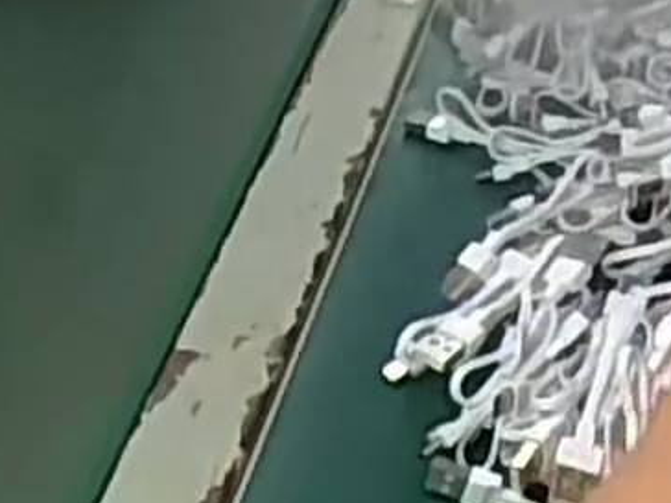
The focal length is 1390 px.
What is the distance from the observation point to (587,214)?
498 mm

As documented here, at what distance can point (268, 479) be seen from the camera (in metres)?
0.446

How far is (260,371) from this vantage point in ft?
1.580

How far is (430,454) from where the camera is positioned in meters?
0.441

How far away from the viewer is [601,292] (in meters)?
0.470

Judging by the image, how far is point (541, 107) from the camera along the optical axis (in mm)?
564

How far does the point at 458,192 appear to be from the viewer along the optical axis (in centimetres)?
54.2

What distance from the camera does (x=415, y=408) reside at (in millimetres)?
465

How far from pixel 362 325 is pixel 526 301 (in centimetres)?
5.9

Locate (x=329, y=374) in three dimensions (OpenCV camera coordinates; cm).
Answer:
(-0.2, 4.3, 47.9)

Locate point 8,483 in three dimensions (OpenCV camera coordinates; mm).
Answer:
(-117, 83, 486)

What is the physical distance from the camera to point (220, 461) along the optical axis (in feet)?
1.492

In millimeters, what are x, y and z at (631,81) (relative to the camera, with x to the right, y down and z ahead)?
(113, -65, 547)
